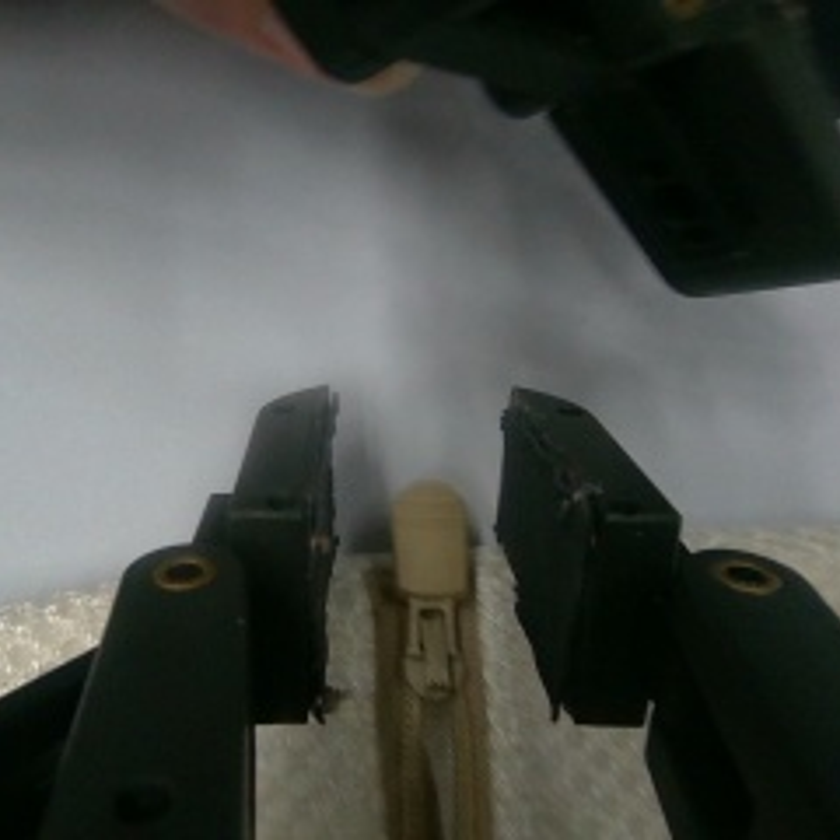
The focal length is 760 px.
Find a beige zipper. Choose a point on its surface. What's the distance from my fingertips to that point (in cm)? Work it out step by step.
Where the fingertips would meet: pixel (402, 463), depth ≈ 11.2 cm
Beige zipper: pixel (428, 649), depth ≈ 10.3 cm
Forward = object depth - fingertip depth = 10.3 - 11.2 = -0.9 cm
Right of the fingertips ≈ 0.3 cm
Down from the fingertips ≈ 2.5 cm
Straight-line distance = √(forward² + right² + down²) = √((-0.9)² + 0.3² + 2.5²) = 2.7 cm
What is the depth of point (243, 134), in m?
0.136
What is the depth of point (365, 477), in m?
0.118
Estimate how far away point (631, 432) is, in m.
0.120
